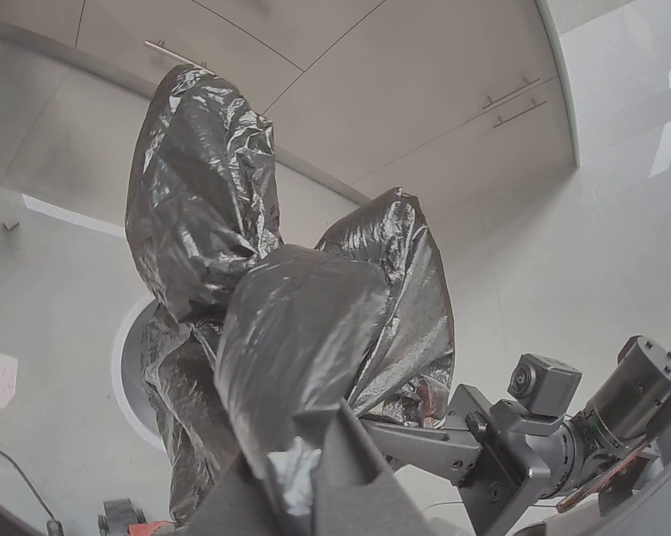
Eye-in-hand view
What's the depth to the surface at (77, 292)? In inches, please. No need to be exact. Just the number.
15
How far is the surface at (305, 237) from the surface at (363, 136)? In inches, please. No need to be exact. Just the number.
13
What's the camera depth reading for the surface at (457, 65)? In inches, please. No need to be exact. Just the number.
18
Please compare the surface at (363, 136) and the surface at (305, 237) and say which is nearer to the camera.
surface at (363, 136)
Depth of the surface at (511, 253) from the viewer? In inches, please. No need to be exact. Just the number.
34
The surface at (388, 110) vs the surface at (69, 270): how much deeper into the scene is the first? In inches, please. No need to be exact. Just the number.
8
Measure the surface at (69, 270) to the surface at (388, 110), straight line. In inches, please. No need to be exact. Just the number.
30
